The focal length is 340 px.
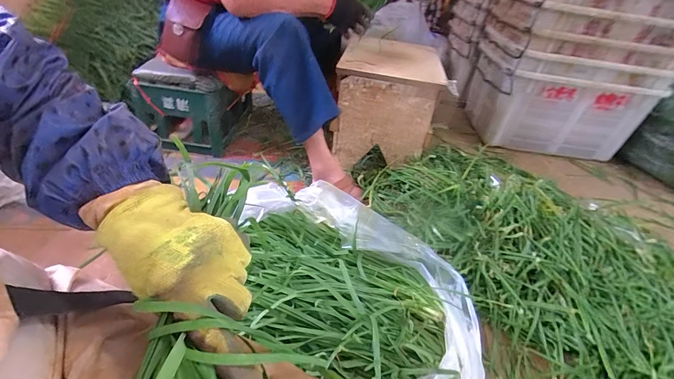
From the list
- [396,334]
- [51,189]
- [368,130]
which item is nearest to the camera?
[51,189]

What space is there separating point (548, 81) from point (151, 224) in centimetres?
137.1

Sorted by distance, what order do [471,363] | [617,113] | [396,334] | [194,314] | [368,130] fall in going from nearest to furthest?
[194,314] < [471,363] < [396,334] < [368,130] < [617,113]

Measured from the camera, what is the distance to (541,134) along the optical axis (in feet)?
4.393

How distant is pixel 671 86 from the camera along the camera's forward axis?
1.153m

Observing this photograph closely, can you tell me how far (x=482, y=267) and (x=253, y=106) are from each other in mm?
1089

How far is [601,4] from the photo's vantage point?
42.52 inches

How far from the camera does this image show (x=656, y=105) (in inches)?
47.39

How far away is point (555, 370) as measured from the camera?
674 millimetres

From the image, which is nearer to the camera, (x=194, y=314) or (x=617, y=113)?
(x=194, y=314)

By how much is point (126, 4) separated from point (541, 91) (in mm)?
1571

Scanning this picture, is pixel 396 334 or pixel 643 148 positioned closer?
pixel 396 334

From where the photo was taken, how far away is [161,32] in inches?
38.05

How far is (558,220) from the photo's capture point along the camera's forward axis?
85.0 centimetres

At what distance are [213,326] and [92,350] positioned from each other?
9.5 centimetres

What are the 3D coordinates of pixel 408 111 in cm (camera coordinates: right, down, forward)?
(21.6, -23.4, 101.0)

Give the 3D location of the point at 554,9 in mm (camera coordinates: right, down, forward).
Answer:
(701, -581, 1084)

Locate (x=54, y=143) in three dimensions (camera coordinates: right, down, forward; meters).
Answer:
(-0.223, -0.037, 0.265)

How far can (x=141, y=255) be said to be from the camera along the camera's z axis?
240 mm

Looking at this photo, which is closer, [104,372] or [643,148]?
[104,372]

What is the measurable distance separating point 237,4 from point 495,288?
36.27 inches

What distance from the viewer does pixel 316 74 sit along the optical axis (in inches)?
32.79

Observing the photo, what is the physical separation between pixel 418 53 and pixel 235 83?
63.0 centimetres
